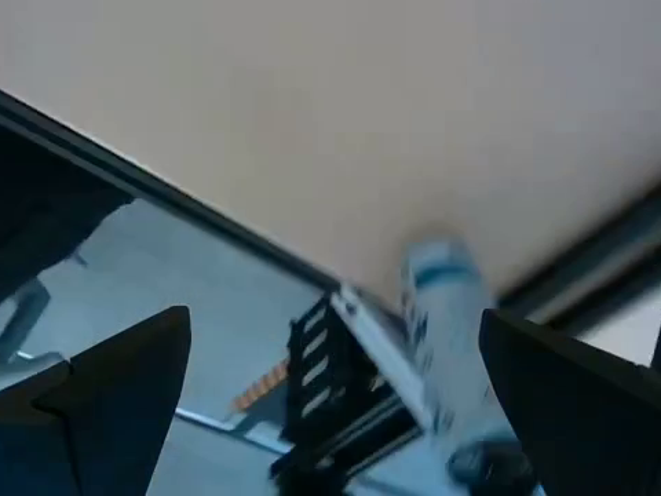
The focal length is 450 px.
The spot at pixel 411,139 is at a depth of 25 cm.
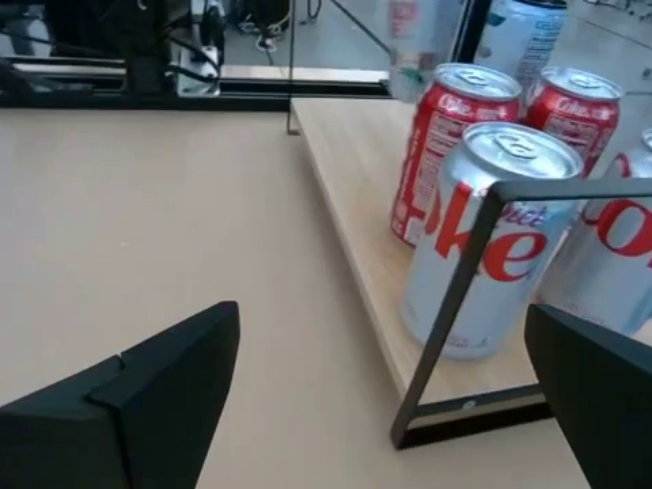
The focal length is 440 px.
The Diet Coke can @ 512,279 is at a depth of 21 cm.
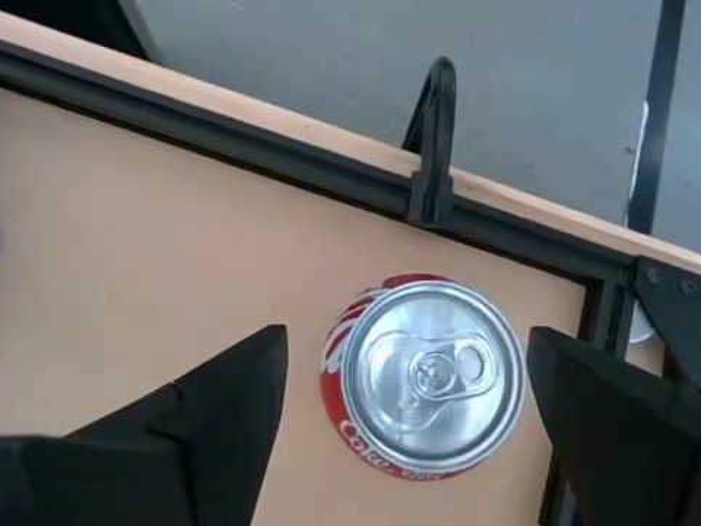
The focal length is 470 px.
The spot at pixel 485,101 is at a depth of 107 cm.
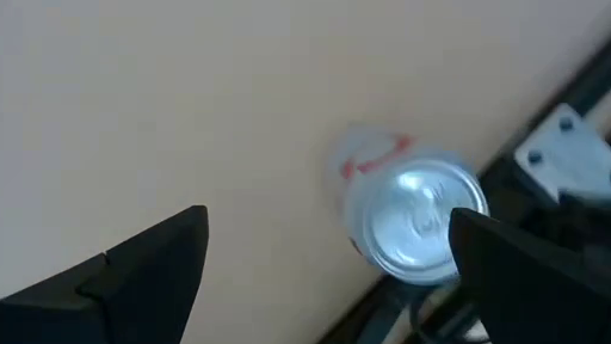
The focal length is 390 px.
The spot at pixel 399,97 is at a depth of 22 cm.
